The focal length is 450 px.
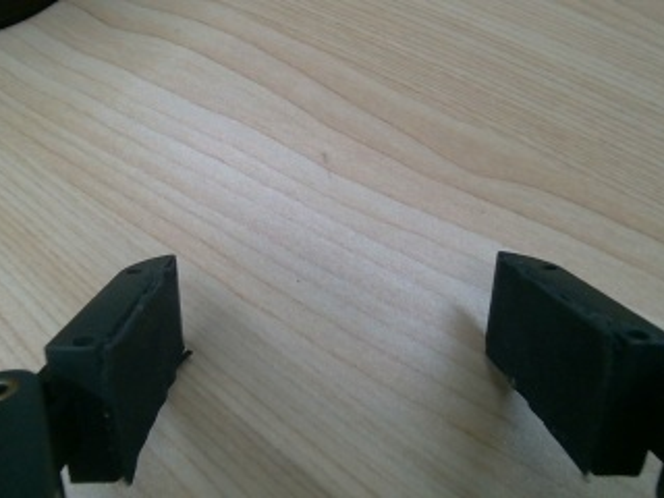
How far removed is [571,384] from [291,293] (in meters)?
0.062

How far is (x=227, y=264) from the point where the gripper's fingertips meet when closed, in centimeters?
2.7

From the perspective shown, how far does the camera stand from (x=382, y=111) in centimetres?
14.2

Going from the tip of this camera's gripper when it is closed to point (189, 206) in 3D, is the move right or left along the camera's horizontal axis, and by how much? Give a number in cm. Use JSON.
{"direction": "left", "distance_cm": 3.9}

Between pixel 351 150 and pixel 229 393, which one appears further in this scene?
pixel 351 150

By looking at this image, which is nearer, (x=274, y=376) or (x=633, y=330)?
(x=633, y=330)

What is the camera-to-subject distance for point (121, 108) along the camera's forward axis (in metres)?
0.135

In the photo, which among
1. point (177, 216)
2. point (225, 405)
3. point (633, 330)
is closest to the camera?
point (633, 330)

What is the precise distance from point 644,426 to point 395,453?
4.7cm

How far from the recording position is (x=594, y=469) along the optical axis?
0.223ft

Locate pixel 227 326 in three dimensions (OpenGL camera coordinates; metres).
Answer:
(-0.025, -0.019, -0.106)

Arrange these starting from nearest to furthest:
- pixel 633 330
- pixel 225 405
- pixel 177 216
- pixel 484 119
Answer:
pixel 633 330
pixel 225 405
pixel 177 216
pixel 484 119

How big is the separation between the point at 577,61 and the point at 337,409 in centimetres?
14.1

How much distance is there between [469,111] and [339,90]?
4.1 cm

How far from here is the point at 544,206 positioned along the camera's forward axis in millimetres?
129

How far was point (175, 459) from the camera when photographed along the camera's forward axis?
0.304 ft

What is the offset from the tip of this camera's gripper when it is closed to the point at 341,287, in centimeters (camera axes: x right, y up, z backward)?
(0.2, -0.3, 0.0)

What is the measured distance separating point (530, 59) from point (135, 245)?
141mm

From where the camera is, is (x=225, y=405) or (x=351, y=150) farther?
(x=351, y=150)

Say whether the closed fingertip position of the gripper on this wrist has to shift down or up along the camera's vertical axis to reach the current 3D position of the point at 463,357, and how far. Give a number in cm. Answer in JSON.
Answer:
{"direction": "down", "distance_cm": 1.9}

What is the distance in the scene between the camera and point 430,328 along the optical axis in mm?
110

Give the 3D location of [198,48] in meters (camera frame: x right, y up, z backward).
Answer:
(-0.046, 0.068, -0.151)

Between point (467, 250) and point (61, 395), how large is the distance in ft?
0.319

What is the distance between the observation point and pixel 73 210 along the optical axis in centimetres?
11.8

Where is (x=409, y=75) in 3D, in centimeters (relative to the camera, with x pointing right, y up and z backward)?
(2.5, 5.7, -15.0)

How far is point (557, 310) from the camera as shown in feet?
0.240

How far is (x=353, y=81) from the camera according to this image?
0.147 m
